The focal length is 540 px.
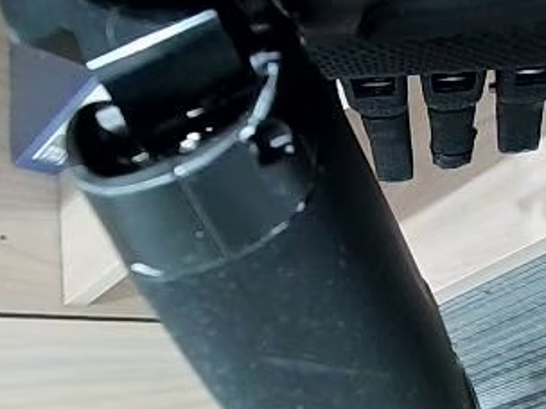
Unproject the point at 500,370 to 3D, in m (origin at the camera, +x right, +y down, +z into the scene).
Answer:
(0.281, 0.209, 0.638)

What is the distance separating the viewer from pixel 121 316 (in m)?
0.471

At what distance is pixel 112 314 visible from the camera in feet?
1.529

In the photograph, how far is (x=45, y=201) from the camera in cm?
48.5

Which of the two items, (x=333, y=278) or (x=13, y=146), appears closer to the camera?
(x=333, y=278)

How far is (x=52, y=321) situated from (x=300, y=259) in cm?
42.5

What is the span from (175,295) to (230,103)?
21 millimetres

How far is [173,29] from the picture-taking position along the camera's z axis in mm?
53

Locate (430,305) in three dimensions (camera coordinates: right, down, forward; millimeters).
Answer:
(21, 14, 71)

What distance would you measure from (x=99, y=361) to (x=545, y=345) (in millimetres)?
476

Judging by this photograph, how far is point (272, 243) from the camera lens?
56 millimetres

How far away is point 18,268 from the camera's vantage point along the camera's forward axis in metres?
0.449

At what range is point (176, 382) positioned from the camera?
0.487 meters

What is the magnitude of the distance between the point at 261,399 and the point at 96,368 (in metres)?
0.420

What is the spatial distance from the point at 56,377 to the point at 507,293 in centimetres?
49.3

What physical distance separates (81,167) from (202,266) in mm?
15

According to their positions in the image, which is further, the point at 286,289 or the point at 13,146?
the point at 13,146

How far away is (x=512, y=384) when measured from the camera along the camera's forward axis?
2.044 ft

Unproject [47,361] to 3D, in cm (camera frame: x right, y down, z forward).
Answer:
(-15.7, 11.3, 43.3)

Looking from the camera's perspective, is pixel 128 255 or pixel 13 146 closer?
pixel 128 255

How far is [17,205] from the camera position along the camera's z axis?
47.1cm
